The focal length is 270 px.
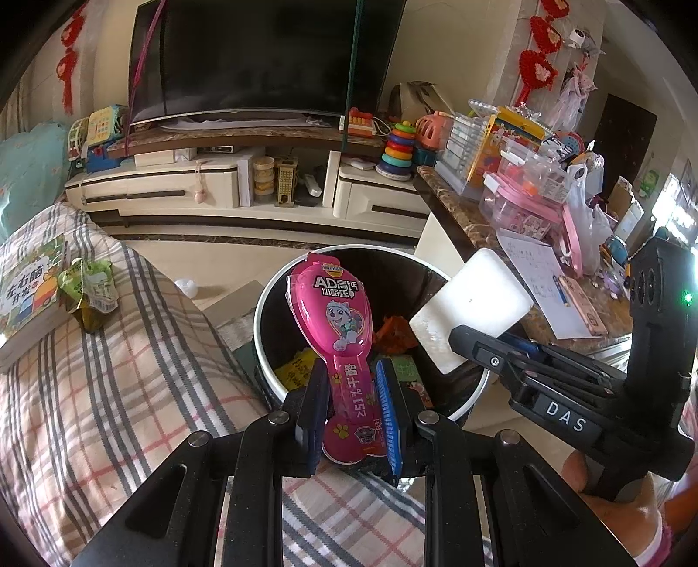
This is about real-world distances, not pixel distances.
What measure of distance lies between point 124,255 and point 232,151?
2.797ft

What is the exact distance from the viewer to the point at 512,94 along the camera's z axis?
784mm

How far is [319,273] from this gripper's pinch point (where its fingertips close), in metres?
0.049

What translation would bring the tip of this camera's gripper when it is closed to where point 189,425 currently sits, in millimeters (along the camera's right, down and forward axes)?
(-114, 57, 20)

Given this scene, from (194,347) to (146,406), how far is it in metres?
0.084

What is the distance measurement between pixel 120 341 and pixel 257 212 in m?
0.907

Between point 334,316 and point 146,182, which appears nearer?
point 334,316

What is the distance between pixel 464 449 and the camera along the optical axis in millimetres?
59

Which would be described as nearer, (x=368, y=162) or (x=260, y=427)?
(x=260, y=427)

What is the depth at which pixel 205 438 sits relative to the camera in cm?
6.4

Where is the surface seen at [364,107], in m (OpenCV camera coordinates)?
(0.045, -0.691, 0.836)

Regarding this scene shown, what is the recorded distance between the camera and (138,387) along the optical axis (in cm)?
15.1

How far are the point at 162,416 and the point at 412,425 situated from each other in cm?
17.4

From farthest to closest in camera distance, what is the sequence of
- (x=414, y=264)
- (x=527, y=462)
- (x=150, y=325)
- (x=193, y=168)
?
(x=193, y=168) > (x=414, y=264) > (x=150, y=325) > (x=527, y=462)

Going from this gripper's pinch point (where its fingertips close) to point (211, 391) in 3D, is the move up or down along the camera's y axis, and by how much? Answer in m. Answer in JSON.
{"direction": "down", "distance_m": 0.042}

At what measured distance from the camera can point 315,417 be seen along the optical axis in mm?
79

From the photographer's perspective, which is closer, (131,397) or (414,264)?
(131,397)

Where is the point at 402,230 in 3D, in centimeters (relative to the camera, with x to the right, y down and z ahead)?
(18.8, -24.4, 100.9)

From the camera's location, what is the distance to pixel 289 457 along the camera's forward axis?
0.067m

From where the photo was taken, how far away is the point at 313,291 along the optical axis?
0.422 ft

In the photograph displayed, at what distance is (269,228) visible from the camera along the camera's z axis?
1056 mm

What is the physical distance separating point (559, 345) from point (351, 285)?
33.3 cm

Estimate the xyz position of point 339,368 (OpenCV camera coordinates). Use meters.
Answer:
(-0.006, 0.031, 0.114)

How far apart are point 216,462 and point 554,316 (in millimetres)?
437

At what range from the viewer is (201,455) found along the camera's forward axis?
0.185ft

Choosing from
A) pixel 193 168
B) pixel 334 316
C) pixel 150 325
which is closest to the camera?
pixel 334 316

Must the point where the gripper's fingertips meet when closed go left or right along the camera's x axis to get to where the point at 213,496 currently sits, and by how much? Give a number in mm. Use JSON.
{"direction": "left", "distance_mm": 38}
